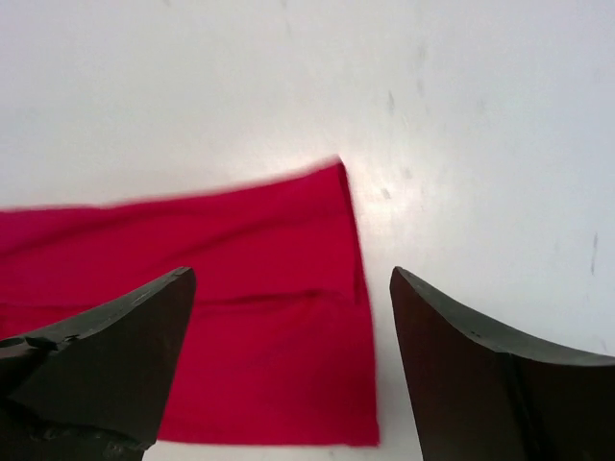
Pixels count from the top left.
- Please say distance from gripper finger tip until the red cloth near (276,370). Tell me briefly.
- roughly 6.1 in
